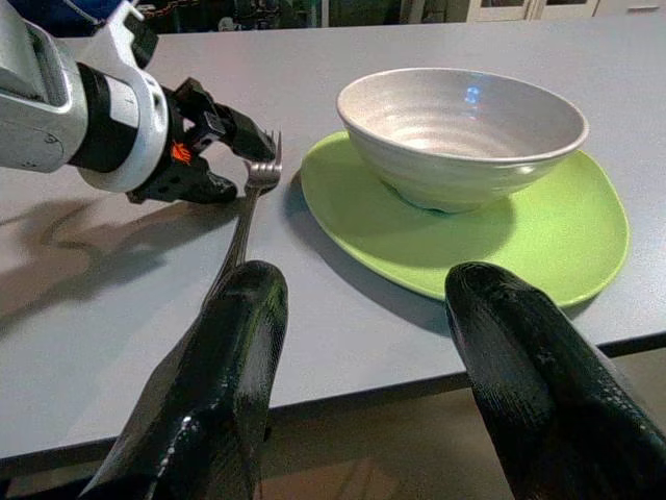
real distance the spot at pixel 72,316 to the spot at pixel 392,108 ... 25.2 cm
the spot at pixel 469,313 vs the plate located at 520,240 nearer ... the spot at pixel 469,313
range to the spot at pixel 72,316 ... 22.3 cm
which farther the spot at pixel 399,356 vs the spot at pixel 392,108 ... the spot at pixel 392,108
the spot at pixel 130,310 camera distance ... 22.6 cm
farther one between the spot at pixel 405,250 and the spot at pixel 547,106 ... the spot at pixel 547,106
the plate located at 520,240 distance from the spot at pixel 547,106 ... 10.5 cm
